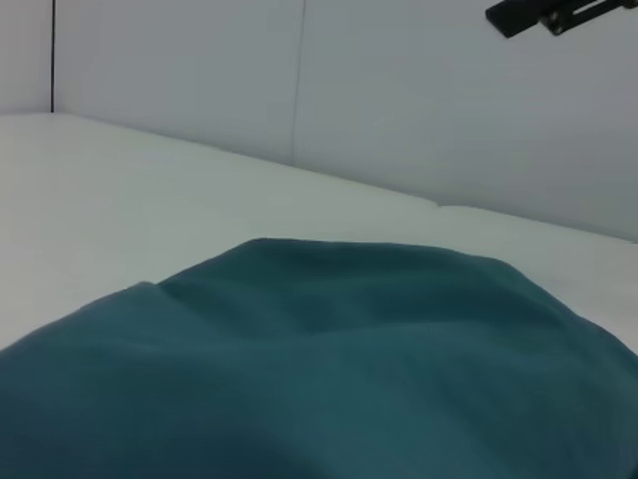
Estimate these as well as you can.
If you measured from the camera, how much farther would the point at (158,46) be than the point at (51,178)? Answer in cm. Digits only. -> 27.0
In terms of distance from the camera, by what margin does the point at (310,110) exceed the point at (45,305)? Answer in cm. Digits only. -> 46.9
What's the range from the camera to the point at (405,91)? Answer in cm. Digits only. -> 87.4
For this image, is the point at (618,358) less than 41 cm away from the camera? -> yep
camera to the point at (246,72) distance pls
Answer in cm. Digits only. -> 97.6
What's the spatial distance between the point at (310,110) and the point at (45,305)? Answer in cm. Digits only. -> 51.9
